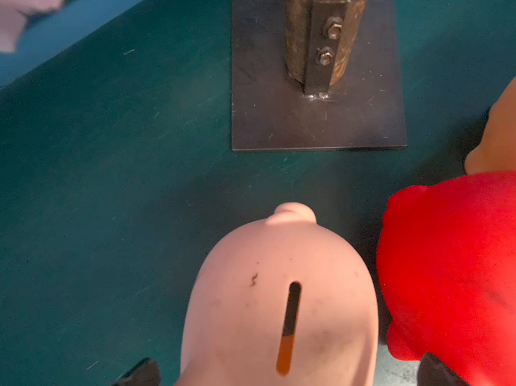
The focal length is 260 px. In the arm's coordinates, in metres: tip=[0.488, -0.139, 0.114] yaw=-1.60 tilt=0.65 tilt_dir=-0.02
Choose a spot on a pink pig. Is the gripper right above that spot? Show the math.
Pink pig: at (239, 323)
Where the gripper would land: (286, 300)
Offset right in the image ~ -0.017 m
Offset up in the image ~ 0.008 m (measured in the arm's xy plane; from this camera angle, the point appears below the landing spot)
Image right, in the arm's axes = (cos(yaw), sin(yaw)) = (cos(-1.60), sin(-1.60)) = (-0.029, -1.000)
Image up, in the arm's axes = (-sin(yaw), cos(yaw)) = (1.000, -0.029)
Move = offset right * image right + offset up * image up = -0.017 * (-0.029, -1.000) + 0.008 * (1.000, -0.029) = (0.008, 0.017) m
New position = tip + move = (0.488, -0.139) + (0.008, 0.017) = (0.496, -0.122) m
Distance to move = sqrt(0.008**2 + 0.017**2) = 0.019 m
Lined up (within 0.02 m)? 0.019 < 0.02, so yes
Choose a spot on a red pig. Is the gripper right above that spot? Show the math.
Red pig: at (499, 284)
Where the gripper would land: (286, 300)
Offset right in the image ~ 0.089 m
Offset up in the image ~ 0.021 m
Image right, in the arm's axes = (cos(yaw), sin(yaw)) = (cos(-1.60), sin(-1.60)) = (-0.029, -1.000)
Image up, in the arm's axes = (-sin(yaw), cos(yaw)) = (1.000, -0.029)
Move = offset right * image right + offset up * image up = 0.089 * (-0.029, -1.000) + 0.021 * (1.000, -0.029) = (0.018, -0.090) m
New position = tip + move = (0.488, -0.139) + (0.018, -0.090) = (0.506, -0.229) m
Distance to move = sqrt(0.018**2 + (-0.090)**2) = 0.092 m
Lined up (within 0.02 m)? 0.092 >= 0.02, so no
